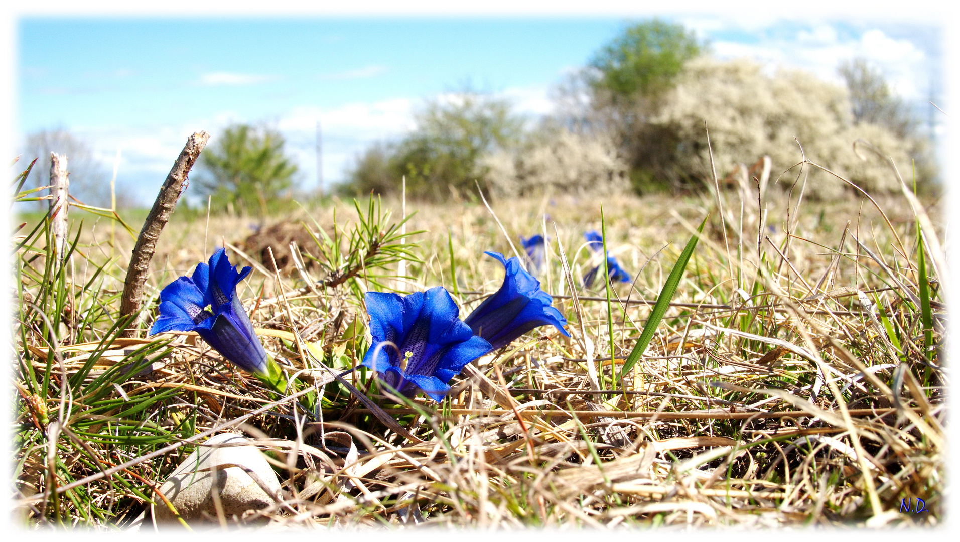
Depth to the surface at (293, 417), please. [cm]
about 23.5 cm

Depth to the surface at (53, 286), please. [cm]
about 24.9 cm

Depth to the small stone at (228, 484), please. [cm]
about 20.4 cm

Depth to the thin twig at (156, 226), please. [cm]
about 23.8 cm

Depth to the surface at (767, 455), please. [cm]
about 22.5 cm

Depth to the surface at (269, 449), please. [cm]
about 21.8 cm

